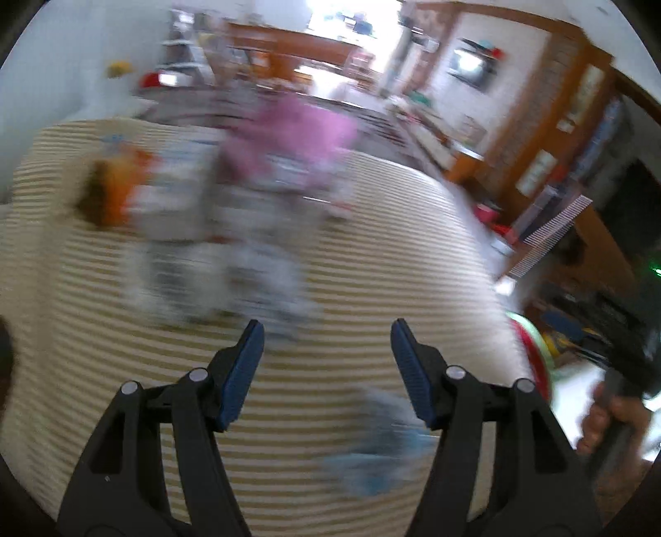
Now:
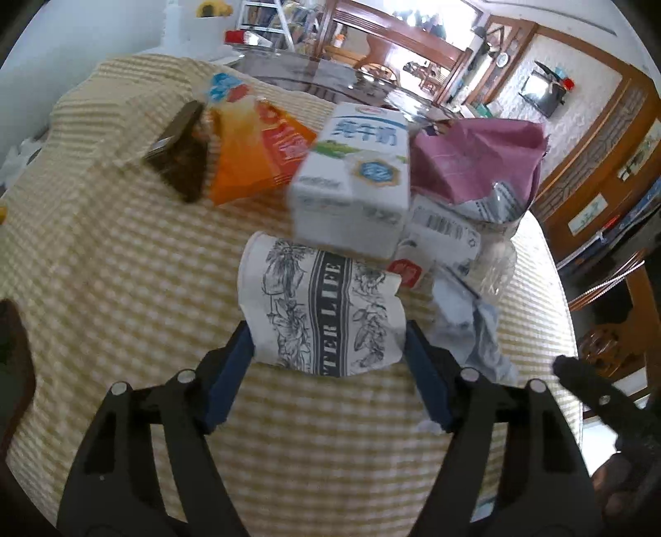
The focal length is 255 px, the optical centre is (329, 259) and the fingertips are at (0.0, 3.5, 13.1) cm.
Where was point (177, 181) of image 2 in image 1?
[91, 216]
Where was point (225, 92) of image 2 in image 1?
[115, 148]
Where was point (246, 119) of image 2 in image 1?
[126, 165]
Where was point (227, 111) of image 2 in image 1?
[116, 162]
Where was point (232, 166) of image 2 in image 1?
[117, 200]
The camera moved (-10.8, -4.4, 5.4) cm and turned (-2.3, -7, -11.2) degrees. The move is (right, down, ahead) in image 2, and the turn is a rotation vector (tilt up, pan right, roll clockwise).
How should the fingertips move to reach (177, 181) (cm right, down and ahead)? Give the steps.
Same point in image 1: (91, 216)
Lens distortion: too large to triangulate
Depth by eye ≈ 14.5 cm
Right of the camera ≈ -10.3 cm
Down from the camera ≈ -5.3 cm
Offset = (right, down, depth) - fingertips = (-10.3, -5.3, 14.5) - (0.0, 3.5, 13.1) = (-10.3, -8.8, 1.4) cm
Between the fingers? no
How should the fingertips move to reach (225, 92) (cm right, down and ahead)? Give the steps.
Same point in image 1: (115, 148)
Lens distortion: too large to triangulate
Depth by eye ≈ 16.2 cm
Right of the camera ≈ -8.5 cm
Down from the camera ≈ -13.6 cm
Offset = (right, down, depth) - fingertips = (-8.5, -13.6, 16.2) - (0.0, 3.5, 13.1) = (-8.5, -17.1, 3.1) cm
Between the fingers? no
